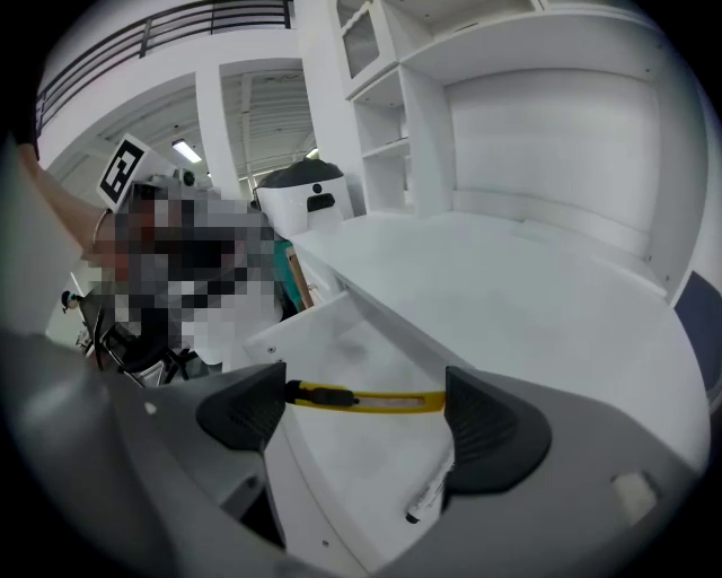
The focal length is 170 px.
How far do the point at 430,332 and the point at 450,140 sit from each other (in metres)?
0.715

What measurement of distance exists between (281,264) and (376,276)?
690 millimetres

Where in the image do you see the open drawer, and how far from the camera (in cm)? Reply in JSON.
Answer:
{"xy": [345, 336], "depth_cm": 33.0}

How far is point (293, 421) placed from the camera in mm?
198

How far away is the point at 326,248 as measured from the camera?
40.0cm

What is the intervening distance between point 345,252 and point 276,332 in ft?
0.682

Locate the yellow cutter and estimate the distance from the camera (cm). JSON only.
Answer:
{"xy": [371, 399], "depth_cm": 8.0}

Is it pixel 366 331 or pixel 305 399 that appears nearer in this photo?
pixel 305 399

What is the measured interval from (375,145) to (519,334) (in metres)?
0.808

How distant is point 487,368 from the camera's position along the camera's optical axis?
0.107m

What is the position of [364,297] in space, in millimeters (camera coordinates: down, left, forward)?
(17, 1, 230)

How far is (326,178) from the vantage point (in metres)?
0.847

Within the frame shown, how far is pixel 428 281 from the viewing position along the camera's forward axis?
221mm

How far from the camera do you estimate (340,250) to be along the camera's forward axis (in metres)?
0.376

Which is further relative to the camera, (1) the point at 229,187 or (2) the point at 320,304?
(1) the point at 229,187

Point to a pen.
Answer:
(433, 489)

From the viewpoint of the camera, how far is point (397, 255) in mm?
305

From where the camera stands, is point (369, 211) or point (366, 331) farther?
point (369, 211)

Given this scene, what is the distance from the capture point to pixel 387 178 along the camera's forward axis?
70.6 cm

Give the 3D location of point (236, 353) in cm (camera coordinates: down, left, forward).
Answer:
(9.4, 17.6, 19.1)
